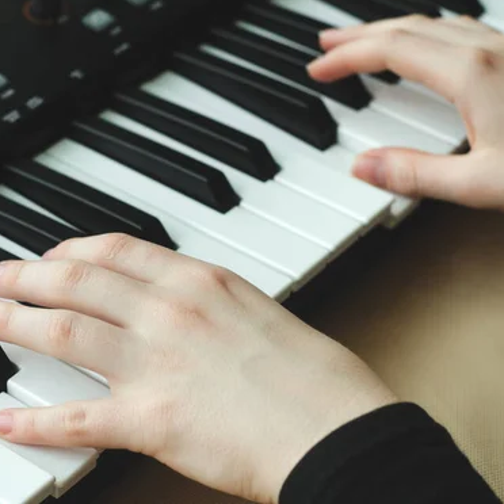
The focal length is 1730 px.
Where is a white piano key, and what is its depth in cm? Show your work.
Pixel: (206, 218)
Edges: (52, 148), (320, 267)
Apparent span = sqrt((320 - 52)**2 + (267 - 148)**2) = 293 px
Real span ~ 13.5 cm
Distance = focal length * real span / apparent span = 1730 * 13.5 / 293 = 79.7 cm
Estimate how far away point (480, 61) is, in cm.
85.2
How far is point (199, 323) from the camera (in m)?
0.713
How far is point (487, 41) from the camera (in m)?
0.871
